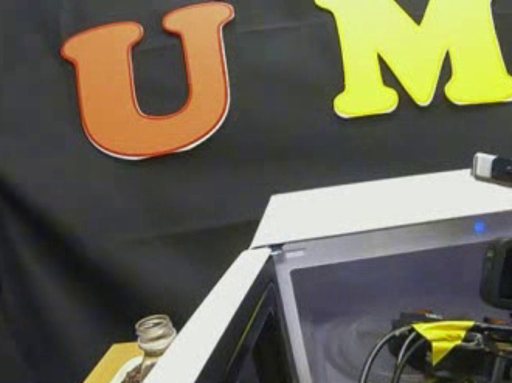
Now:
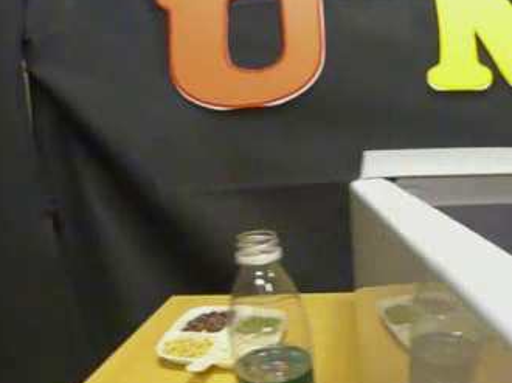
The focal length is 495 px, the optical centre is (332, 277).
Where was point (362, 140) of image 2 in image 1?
[273, 177]
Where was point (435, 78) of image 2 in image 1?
[341, 105]
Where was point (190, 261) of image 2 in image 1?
[126, 311]
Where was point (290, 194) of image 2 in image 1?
[211, 237]
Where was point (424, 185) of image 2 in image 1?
[309, 247]
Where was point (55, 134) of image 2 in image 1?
out of view
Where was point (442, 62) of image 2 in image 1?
[348, 88]
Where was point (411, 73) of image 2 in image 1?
[318, 103]
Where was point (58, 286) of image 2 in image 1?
[4, 343]
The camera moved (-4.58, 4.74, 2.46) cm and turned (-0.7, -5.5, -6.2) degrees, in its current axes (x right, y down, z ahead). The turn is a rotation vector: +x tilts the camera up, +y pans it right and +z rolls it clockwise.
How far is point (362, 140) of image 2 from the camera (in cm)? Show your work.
In image 1: (273, 177)
Lens distortion: too large to triangulate
Depth by eye ≈ 78.6 cm
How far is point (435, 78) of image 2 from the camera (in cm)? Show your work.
In image 1: (341, 105)
Lens distortion: too large to triangulate
Depth by eye ≈ 75.9 cm
